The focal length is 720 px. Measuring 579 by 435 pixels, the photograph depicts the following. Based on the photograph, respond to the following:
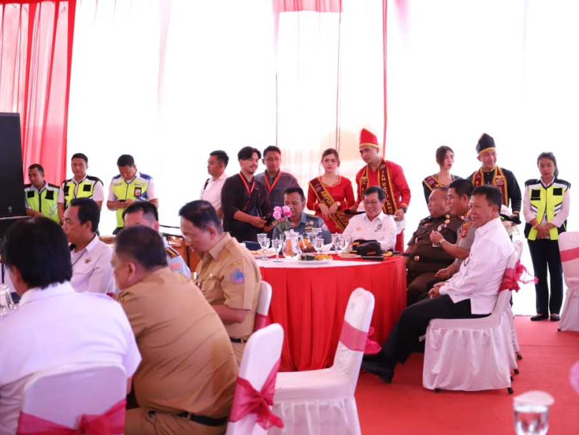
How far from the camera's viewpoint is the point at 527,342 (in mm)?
5476

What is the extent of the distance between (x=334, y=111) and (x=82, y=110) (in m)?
3.32

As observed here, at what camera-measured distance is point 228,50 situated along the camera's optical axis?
8168 mm

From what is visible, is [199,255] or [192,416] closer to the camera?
[192,416]

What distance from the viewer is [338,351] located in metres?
3.16

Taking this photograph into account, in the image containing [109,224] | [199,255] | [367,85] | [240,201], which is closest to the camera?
[199,255]

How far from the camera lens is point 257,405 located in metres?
2.25

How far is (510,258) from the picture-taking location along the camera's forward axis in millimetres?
4265

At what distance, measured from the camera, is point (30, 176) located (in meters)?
8.17

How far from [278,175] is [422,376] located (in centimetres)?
261

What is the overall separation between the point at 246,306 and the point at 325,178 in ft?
12.3

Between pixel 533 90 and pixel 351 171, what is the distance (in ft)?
6.43

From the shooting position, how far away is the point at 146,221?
11.7 feet

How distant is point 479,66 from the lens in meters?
7.19

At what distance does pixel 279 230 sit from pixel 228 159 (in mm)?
1708

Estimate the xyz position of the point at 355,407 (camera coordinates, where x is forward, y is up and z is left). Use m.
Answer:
(3.09, -0.82, -0.28)

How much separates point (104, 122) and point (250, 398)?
7103mm

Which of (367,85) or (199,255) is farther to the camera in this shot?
(367,85)

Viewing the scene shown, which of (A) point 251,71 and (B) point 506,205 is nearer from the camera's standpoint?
(B) point 506,205

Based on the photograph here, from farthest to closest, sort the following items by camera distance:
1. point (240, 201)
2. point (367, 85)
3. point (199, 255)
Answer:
point (367, 85) > point (240, 201) > point (199, 255)

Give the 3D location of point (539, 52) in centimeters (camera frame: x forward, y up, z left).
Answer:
(698, 161, -244)

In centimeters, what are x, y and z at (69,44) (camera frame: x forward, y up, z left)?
(882, 211, 268)

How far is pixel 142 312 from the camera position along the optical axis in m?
2.21
